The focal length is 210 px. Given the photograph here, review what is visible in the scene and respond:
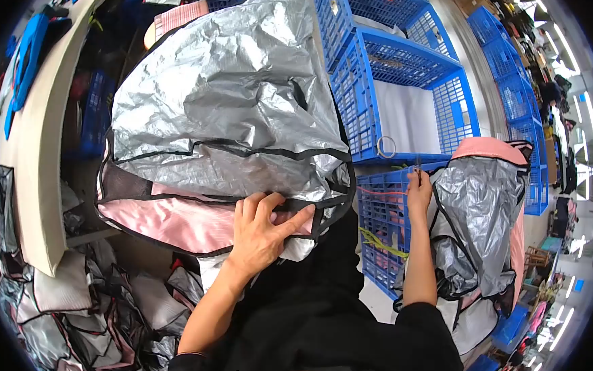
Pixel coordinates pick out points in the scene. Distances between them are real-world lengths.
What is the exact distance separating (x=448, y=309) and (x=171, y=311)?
1.15 metres

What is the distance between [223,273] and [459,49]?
9.056ft

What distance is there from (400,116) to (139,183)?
4.562 ft

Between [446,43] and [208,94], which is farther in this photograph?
[446,43]

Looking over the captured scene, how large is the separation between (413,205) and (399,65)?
98.3 cm

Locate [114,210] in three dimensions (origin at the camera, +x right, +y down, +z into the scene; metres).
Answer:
(-0.384, 0.055, 0.309)

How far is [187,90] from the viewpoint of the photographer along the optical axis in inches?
6.61

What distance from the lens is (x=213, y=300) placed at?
0.31 meters

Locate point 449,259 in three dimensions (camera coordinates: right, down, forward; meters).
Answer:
(0.428, 0.208, 0.436)

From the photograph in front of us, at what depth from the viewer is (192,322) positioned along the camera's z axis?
0.941 feet

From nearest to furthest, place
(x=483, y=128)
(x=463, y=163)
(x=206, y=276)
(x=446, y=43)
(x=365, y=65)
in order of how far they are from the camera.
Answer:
1. (x=206, y=276)
2. (x=463, y=163)
3. (x=365, y=65)
4. (x=446, y=43)
5. (x=483, y=128)

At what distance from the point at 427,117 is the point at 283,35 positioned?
142.2cm

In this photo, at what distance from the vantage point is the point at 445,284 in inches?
19.75

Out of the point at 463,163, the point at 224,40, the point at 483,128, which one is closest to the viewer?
the point at 224,40

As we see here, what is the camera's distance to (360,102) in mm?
854

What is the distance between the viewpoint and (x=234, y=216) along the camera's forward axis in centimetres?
35.1

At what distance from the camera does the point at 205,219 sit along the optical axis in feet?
1.20

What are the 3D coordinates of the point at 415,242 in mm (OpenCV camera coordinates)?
(289, 139, 429)

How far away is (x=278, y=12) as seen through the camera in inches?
6.17

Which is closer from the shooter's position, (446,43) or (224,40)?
(224,40)

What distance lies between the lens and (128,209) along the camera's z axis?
0.32m

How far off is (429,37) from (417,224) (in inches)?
57.45

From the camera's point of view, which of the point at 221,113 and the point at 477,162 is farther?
the point at 477,162
